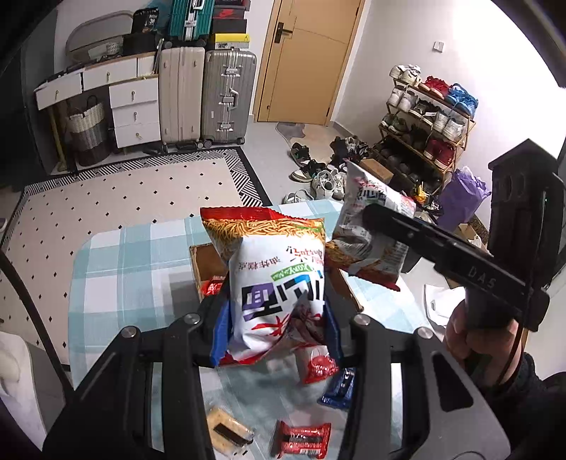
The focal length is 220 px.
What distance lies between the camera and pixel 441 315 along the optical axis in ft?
2.768

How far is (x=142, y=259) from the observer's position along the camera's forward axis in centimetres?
36.6

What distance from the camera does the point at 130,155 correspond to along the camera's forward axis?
132.1cm

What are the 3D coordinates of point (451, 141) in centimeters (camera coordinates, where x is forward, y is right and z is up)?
(99.6, 112.5, 52.0)

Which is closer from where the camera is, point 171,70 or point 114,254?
point 114,254

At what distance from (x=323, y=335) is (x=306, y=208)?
477mm

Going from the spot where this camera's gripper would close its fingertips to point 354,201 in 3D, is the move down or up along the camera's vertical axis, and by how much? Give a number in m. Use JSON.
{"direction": "up", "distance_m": 0.050}

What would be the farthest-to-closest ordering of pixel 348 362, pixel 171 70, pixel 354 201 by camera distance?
pixel 171 70 > pixel 354 201 > pixel 348 362

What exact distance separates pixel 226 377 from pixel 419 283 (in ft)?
3.854

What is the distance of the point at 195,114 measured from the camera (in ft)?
4.336

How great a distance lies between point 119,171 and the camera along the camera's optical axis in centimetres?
117.7

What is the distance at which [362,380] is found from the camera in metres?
0.053

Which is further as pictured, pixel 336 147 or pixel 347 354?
pixel 336 147

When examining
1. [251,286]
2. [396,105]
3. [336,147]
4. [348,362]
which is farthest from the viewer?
[336,147]

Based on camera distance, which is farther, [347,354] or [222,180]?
[222,180]

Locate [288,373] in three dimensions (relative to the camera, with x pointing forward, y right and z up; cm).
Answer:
(28.1, 1.7, -23.9)

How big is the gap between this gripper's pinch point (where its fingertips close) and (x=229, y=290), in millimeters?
35

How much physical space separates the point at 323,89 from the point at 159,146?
178.0 centimetres

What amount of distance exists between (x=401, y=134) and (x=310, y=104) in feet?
3.792

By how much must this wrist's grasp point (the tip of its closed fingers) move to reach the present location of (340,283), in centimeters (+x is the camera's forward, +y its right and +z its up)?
(17.3, 9.4, -5.8)

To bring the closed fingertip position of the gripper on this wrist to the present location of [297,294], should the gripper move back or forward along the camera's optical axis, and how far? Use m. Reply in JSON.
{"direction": "back", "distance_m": 0.033}

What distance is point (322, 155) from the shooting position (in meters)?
1.807

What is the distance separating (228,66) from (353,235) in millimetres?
1466

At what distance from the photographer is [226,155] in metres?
1.507

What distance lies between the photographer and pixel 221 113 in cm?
138.2

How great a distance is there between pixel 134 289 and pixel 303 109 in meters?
2.355

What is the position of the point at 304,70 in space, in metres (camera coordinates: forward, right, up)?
(1.807, 0.273, 1.520)
